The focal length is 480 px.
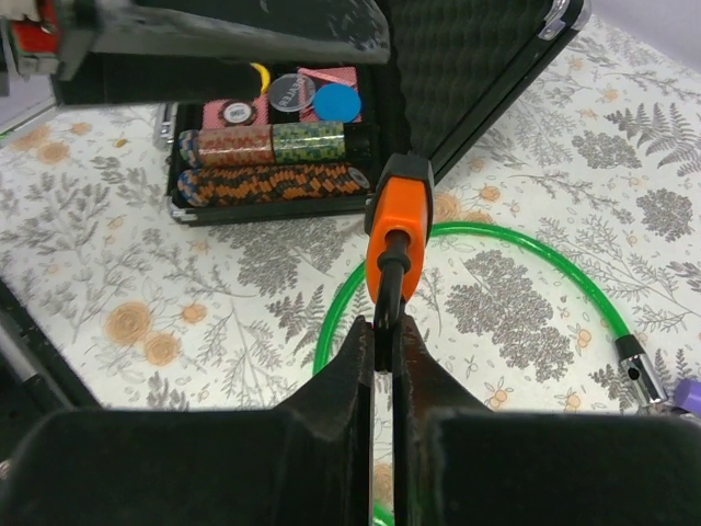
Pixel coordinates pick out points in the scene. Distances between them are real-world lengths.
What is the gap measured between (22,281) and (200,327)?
0.572 feet

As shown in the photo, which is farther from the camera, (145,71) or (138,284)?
(138,284)

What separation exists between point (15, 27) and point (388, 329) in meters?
0.11

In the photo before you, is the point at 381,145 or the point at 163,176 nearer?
the point at 381,145

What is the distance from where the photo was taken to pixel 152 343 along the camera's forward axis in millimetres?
417

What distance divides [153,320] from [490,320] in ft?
0.97

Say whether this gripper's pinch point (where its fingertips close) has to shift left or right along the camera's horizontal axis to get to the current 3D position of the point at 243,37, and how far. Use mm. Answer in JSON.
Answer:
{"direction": "left", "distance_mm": 36}

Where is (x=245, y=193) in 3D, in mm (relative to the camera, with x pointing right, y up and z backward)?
(-94, 63, -439)

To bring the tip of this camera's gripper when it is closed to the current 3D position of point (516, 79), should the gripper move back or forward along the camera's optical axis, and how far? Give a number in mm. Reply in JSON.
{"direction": "forward", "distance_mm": 165}

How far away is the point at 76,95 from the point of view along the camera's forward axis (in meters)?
0.18

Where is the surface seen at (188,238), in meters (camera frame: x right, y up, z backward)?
(-0.152, 0.023, -0.462)

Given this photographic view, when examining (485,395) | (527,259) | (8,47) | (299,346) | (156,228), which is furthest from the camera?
(156,228)

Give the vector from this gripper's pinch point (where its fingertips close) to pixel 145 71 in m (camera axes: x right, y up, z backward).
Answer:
(-0.090, 0.094, -0.040)

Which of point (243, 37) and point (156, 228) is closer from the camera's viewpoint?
point (243, 37)

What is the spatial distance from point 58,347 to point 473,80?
1.343ft

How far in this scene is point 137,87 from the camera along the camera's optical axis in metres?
0.19

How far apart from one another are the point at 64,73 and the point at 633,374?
16.32 inches

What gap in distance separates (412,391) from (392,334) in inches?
1.63

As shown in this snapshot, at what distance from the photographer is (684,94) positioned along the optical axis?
20.53 inches

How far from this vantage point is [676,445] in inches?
1.22

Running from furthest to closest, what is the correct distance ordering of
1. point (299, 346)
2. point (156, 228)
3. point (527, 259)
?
point (156, 228), point (527, 259), point (299, 346)

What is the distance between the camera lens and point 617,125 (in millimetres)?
505

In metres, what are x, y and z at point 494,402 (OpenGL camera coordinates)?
(0.119, -0.115, -0.380)

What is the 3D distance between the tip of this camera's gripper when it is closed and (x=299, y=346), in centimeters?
27.1

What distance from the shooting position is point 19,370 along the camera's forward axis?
414 mm

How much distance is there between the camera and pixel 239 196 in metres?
0.44

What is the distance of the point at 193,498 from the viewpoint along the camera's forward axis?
32mm
